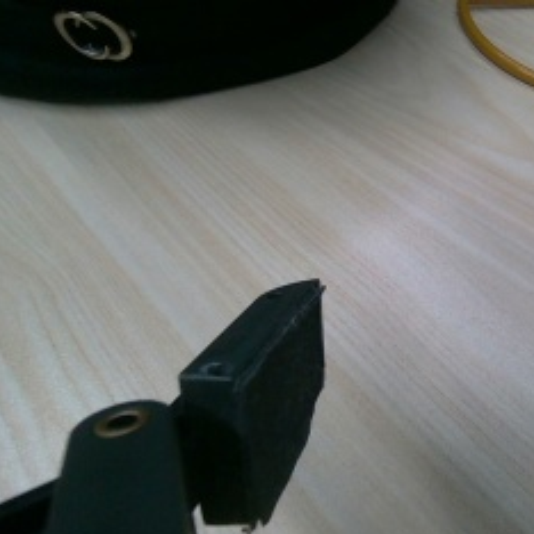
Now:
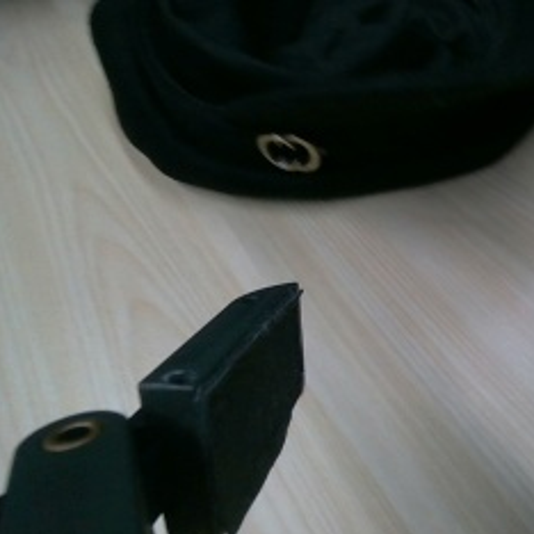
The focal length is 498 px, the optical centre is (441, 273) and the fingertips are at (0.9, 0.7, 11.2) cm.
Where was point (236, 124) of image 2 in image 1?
[31, 4]
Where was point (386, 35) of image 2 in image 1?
out of view
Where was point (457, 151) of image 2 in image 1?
[293, 42]
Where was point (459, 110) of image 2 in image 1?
out of view
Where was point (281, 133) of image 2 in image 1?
[81, 10]
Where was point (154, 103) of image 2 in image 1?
out of view
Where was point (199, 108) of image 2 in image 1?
out of view
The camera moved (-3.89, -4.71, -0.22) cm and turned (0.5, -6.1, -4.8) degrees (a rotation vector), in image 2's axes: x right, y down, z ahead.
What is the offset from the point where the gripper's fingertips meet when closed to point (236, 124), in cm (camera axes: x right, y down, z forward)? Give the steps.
Same point in image 1: (31, 4)
Lens distortion: small
Corrected for the turn = (31, 4) rotated by (-0.5, 6.1, 4.8) degrees = (136, 0)
Disparity in y = 0 − 124 = -124 px
Pixels from centre = 0 − 273 = -273 px
Depth = (focal length × move down − pixels from centre × move ahead) ÷ disparity = (498 × (-4.71) − (-273) × (-0.22)) ÷ (-124) = (-2345.58 − 60.06) ÷ (-124) = -2405.64 ÷ (-124) = 19.4 cm
Right of the camera = (x − centre x) × depth ÷ focal length = (236 − 441) × 19.4 ÷ 498 = -8.0 cm
Down from the camera = (y − centre y) × depth ÷ focal length = (124 − 273) × 19.4 ÷ 498 = -5.8 cm
Offset = (right, down, depth) − fingertips = (-8.0, -5.8, 19.4) − (0.9, 0.7, 11.2) = (-8.9, -6.5, 8.2) cm
Between the fingers? no
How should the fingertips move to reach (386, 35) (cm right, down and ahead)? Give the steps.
Same point in image 1: out of view, so can't triangulate
Depth by eye ≈ 22.7 cm
Right of the camera = (x − centre x) × depth ÷ focal length = (386 − 441) × 22.7 ÷ 498 = -2.5 cm
Down from the camera = (y − centre y) × depth ÷ focal length = (35 − 273) × 22.7 ÷ 498 = -10.8 cm
Offset = (right, down, depth) − fingertips = (-2.5, -10.8, 22.7) − (0.9, 0.7, 11.2) = (-3.4, -11.5, 11.5) cm
Between the fingers? no
